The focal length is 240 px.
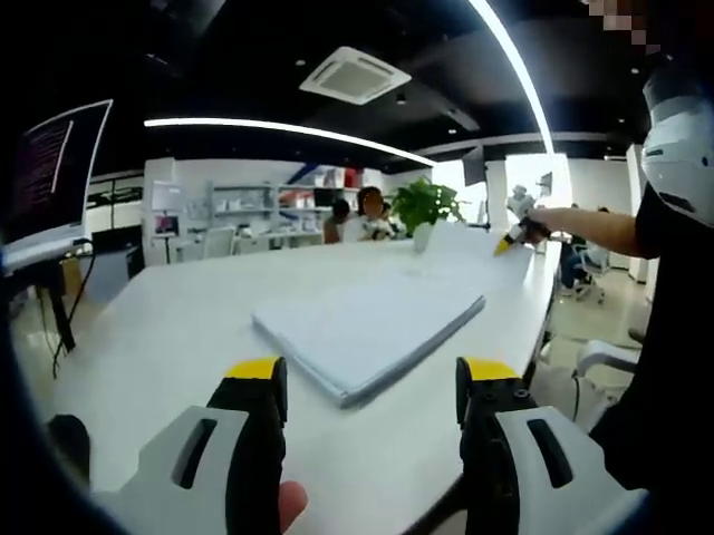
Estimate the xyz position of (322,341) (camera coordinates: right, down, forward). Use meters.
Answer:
(-0.047, 0.085, 0.233)

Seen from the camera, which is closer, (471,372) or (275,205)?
(471,372)

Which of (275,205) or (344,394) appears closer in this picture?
(344,394)

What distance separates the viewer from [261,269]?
69.7 cm

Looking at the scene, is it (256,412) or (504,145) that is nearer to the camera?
(256,412)

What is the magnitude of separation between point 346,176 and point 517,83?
15.228ft

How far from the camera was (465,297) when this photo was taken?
359 mm

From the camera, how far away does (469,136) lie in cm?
429.6

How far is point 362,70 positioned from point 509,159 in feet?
15.025

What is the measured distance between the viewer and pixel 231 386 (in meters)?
0.076

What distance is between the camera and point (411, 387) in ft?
0.589

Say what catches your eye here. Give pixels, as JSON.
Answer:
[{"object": "long white table", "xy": [167, 324]}]

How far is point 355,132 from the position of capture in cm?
420.7

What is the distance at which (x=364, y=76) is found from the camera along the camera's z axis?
198.2cm

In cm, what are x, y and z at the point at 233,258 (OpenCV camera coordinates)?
(-62.5, -1.2, 97.1)

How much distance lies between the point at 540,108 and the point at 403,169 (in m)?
4.419

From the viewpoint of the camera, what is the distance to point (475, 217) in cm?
210.1

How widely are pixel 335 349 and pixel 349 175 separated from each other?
20.236 feet
